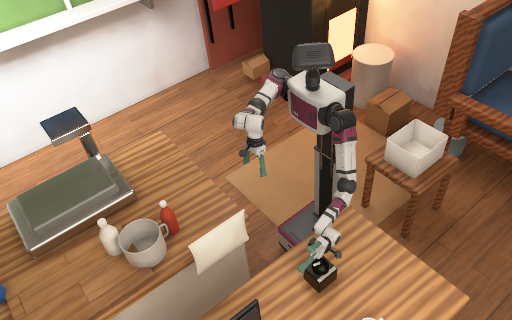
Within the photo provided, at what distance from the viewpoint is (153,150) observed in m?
2.373

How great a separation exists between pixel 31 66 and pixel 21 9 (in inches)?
19.18

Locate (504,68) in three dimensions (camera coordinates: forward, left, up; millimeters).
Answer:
(3020, -1789, 659)

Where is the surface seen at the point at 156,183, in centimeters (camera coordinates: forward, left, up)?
(218.8, 51.9, -12.3)

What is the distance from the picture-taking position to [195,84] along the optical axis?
14.819ft

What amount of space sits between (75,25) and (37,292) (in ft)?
8.390

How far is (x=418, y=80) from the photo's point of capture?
3.877 metres

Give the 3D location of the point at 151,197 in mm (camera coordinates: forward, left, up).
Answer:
(2121, 528, -190)

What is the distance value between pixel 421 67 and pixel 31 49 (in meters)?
3.355

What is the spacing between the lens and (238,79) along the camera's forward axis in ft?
14.827

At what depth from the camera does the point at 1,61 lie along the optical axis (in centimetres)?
335.9

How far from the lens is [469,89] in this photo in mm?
2865

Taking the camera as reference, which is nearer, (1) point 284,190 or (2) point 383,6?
(1) point 284,190

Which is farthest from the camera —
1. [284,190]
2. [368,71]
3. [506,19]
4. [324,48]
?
[368,71]

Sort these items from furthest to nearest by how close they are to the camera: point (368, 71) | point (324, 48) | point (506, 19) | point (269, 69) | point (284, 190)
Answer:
point (269, 69), point (368, 71), point (284, 190), point (506, 19), point (324, 48)

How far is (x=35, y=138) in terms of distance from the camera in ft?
12.712

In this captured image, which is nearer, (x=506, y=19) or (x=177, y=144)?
(x=506, y=19)

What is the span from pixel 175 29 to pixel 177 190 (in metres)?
2.557

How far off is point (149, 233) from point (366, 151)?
222.0 cm

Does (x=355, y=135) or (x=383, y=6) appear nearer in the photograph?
(x=355, y=135)

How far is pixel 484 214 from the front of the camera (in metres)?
3.036

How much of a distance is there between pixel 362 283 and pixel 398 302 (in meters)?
0.157

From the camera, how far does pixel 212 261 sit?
176.8 centimetres
